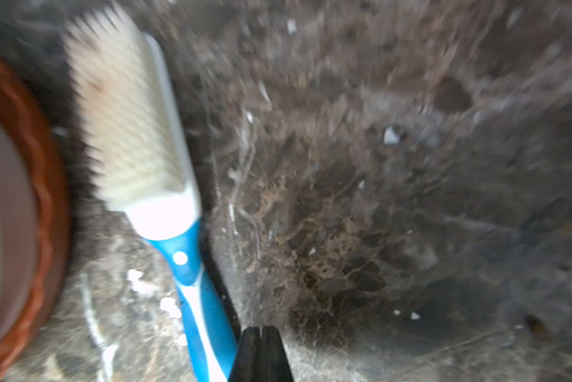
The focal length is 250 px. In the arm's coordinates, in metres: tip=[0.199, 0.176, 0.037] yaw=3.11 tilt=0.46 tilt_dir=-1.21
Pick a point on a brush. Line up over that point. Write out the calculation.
Brush: pixel (145, 183)
Where the gripper would land: (269, 300)
Gap right in the picture ≈ -0.053 m
Gap up in the picture ≈ 0.054 m
Picture right, in the arm's axes = (cos(yaw), sin(yaw)) = (cos(3.11), sin(3.11)) = (-1.000, 0.032)
Picture up, in the arm's axes = (-sin(yaw), cos(yaw)) = (-0.032, -1.000)
Move = gap right × picture right + gap up × picture up = -0.053 × (-1.000, 0.032) + 0.054 × (-0.032, -1.000) = (0.051, -0.056) m
New position = tip + move = (0.199, 0.176) + (0.051, -0.056) = (0.250, 0.120) m
Distance to move = √(0.051² + (-0.056)²) = 0.076 m
Lined up already (within 0.02 m)? 0.076 ≥ 0.02, so no
